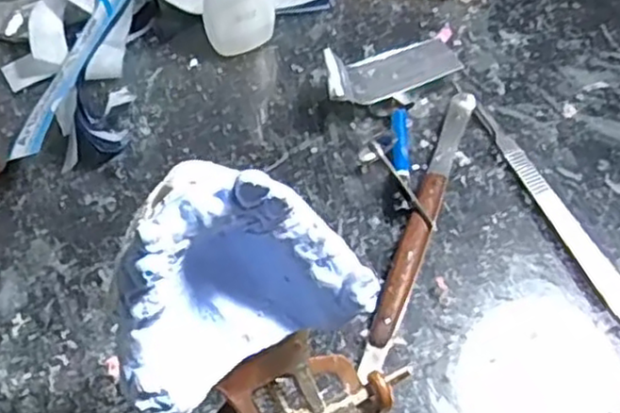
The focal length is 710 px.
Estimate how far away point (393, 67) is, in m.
0.322
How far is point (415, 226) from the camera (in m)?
0.299
